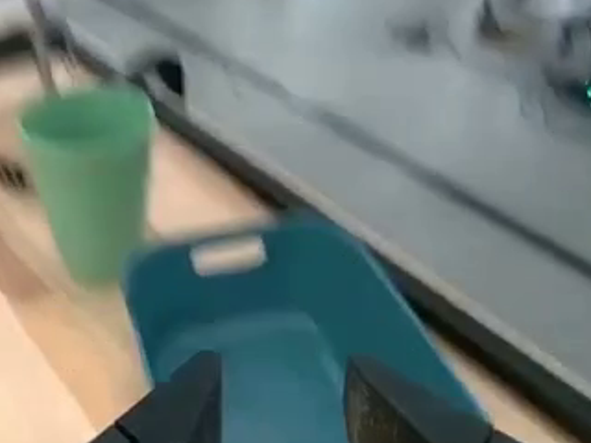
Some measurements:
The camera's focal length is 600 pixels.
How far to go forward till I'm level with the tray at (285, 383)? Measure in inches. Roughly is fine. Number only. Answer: 9
